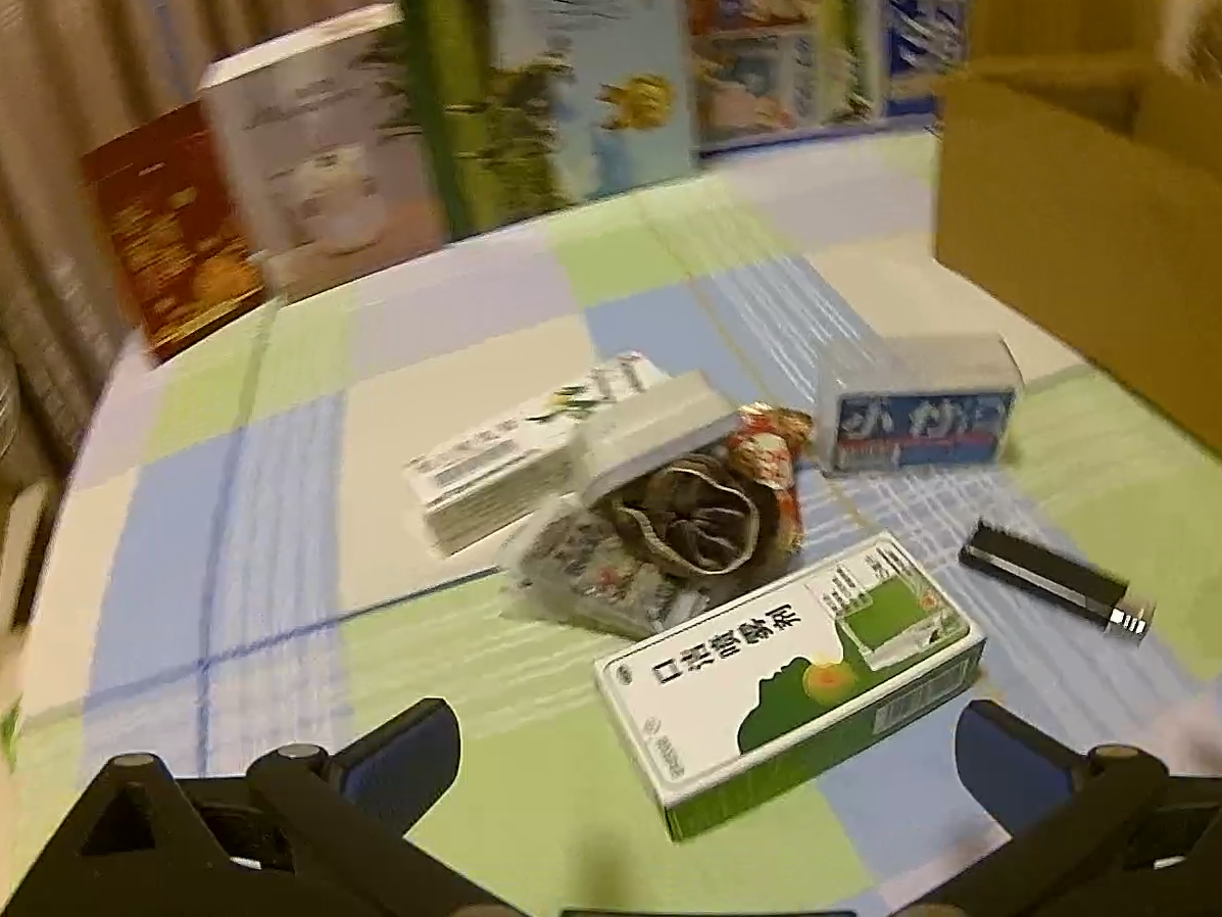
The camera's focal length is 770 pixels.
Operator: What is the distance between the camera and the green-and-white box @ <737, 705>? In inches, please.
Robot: 8.7 in
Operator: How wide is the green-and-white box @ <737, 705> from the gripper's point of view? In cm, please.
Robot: 6.2 cm
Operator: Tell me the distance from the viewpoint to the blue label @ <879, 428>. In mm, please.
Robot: 304 mm
